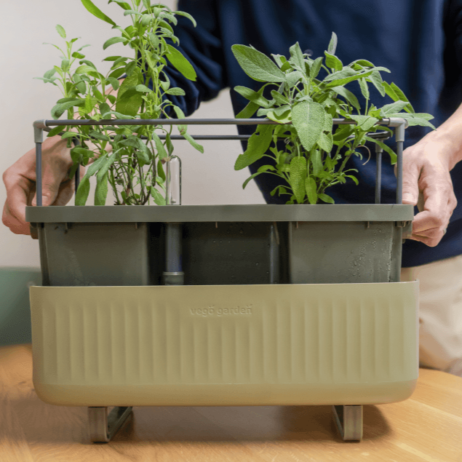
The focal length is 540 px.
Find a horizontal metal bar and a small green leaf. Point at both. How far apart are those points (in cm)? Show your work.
Horizontal metal bar: at (190, 121), depth ~ 55.8 cm
Small green leaf: at (257, 65), depth ~ 56.2 cm
Offset in the image plane ~ 9.2 cm
Depth offset = 56.2 - 55.8 = 0.4 cm
Total distance = sqrt(offset in the image plane**2 + depth offset**2) = sqrt(9.2**2 + 0.4**2) = 9.2 cm
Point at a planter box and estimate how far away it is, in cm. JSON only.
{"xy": [225, 345], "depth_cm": 55.7}
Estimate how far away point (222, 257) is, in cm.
58.7
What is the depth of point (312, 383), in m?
0.554
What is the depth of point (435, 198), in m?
0.688
